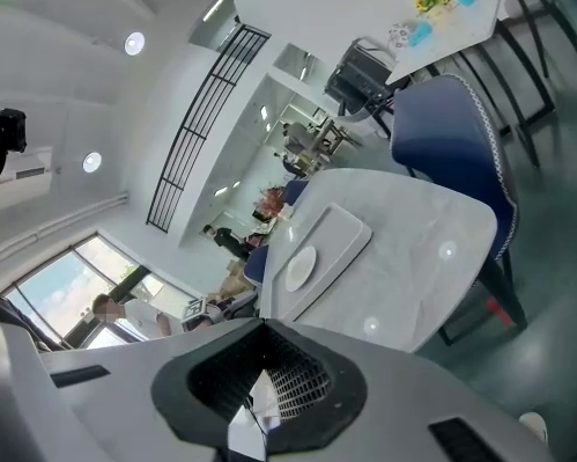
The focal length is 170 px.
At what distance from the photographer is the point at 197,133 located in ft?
11.359

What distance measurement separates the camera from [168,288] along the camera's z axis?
11.370ft

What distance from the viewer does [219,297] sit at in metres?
3.215

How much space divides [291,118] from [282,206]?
5142mm

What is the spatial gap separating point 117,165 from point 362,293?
18.874ft

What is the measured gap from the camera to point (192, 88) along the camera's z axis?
2.968 m

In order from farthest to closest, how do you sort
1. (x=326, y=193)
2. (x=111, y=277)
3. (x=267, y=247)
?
1. (x=111, y=277)
2. (x=267, y=247)
3. (x=326, y=193)

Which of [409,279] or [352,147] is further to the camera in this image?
[352,147]

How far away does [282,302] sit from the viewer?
20.67 inches

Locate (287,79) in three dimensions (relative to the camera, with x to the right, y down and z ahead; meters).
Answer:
(0.073, -3.134, 2.993)

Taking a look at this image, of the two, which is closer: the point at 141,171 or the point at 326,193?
the point at 326,193

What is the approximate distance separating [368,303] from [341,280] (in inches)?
3.89

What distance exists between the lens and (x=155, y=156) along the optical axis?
345.1cm

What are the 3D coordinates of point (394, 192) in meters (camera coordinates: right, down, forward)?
(0.239, -0.084, 0.367)

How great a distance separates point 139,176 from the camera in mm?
3560

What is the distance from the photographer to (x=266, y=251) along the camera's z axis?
117.7cm

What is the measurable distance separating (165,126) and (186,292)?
4.138 meters

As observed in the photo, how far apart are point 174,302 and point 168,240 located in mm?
1833

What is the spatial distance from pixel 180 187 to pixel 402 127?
186.37 inches

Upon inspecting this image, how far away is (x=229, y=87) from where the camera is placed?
3.127 m

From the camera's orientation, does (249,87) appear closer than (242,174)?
Yes

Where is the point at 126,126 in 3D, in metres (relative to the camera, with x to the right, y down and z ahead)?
(-3.914, -2.659, 2.868)

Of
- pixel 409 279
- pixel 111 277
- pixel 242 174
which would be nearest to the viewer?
pixel 409 279
